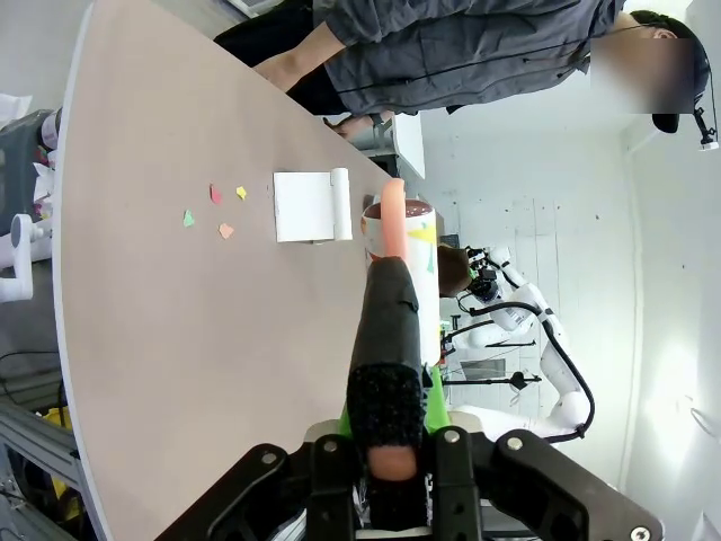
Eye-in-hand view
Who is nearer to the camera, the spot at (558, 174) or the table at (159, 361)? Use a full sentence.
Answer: Of the spot at (558, 174) and the table at (159, 361), the shallower in depth is the table at (159, 361).
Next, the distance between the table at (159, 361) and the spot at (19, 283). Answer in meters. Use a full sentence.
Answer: The vector from the table at (159, 361) to the spot at (19, 283) has a length of 0.18m.
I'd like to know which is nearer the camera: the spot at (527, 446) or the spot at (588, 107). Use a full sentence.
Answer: When the spot at (527, 446) and the spot at (588, 107) are compared by distance to the camera, the closer is the spot at (527, 446).
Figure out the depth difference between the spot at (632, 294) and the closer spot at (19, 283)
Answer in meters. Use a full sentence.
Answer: With the spot at (19, 283) set to zero depth, the spot at (632, 294) sits at 3.10m.
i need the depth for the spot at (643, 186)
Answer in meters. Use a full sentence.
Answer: The spot at (643, 186) appears at a camera distance of 3.04m.
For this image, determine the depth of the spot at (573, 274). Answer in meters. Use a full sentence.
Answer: Measured from the camera, the spot at (573, 274) is 3.64m away.
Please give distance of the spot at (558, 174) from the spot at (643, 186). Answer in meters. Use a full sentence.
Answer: The segment joining the spot at (558, 174) and the spot at (643, 186) has a length of 0.89m.
